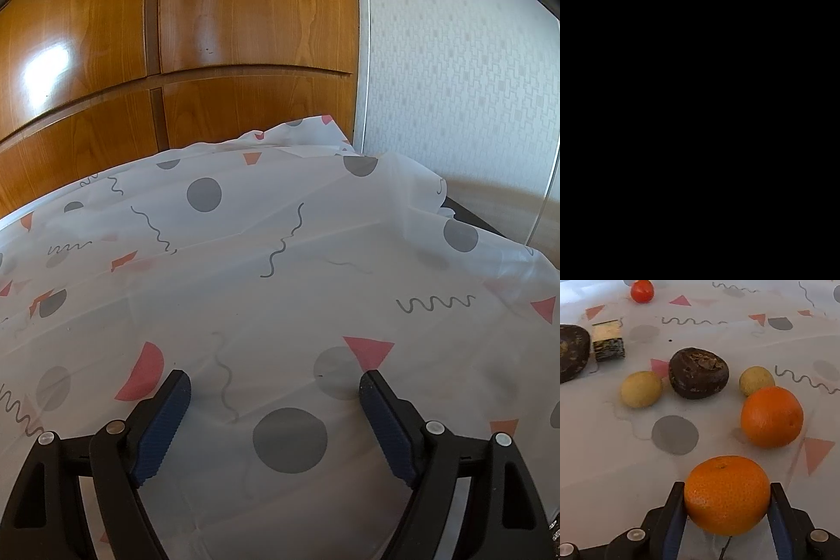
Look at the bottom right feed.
Prompt: Does the orange at <727, 495> fit in 1.9 cm of space side to side? Return a boolean.
Response: false

Prompt: Give the 3D distance separating the small striped block at <608, 340> and the orange at <727, 495>. Report lengths in cm.
Response: 14.7 cm

